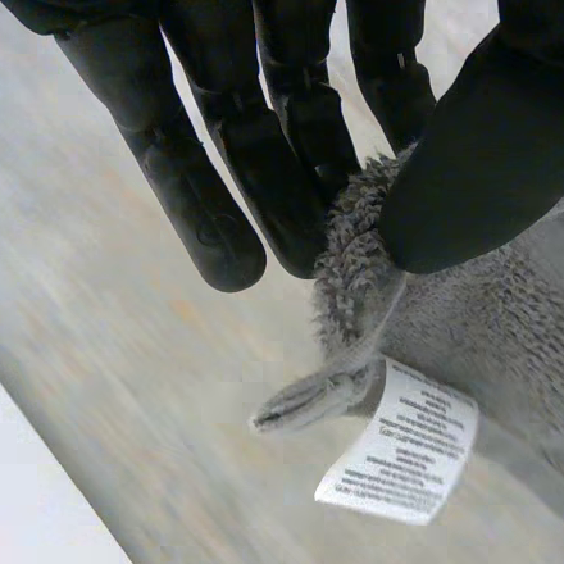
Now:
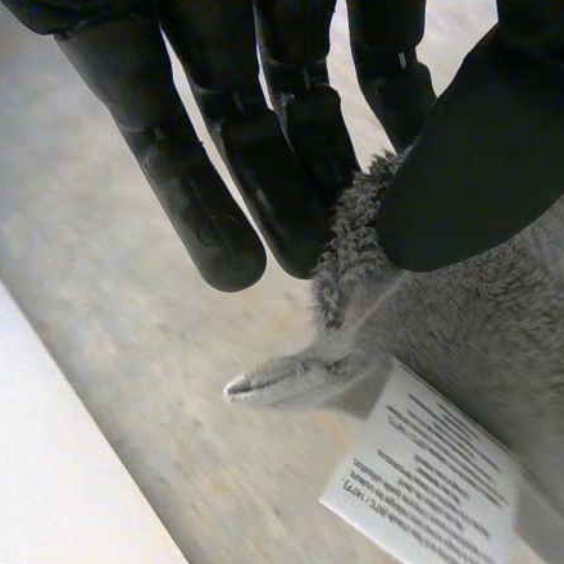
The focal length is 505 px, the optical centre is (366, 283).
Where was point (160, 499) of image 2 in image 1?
[28, 394]
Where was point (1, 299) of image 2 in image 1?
out of view
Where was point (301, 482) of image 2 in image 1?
[173, 383]
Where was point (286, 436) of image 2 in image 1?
[161, 340]
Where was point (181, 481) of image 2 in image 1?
[51, 377]
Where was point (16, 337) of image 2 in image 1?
out of view
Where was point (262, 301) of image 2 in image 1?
[147, 209]
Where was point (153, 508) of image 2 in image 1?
[19, 402]
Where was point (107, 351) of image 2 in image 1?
out of view
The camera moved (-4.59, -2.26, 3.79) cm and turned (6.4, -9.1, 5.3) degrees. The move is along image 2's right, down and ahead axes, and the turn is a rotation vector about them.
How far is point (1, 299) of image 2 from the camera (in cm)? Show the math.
Match in image 1: out of view, so can't triangulate
Depth ~ 71.6 cm
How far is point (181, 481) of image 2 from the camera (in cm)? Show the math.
Match in image 1: (51, 377)
Lens distortion: small
Without the rotation = (51, 377) rotated by (-6.4, 9.1, -5.3) degrees = (158, 451)
Parallax in y = 451 - 481 = -30 px
Pixels from centre = 451 - 283 = 168 px
Depth = (focal length * move down - pixels from centre * move ahead) / parallax = (505 * (-2.26) - 168 * 3.79) / (-30) = (-1141.3 - 636.72) / (-30) = -1778.02 / (-30) = 59.3 cm
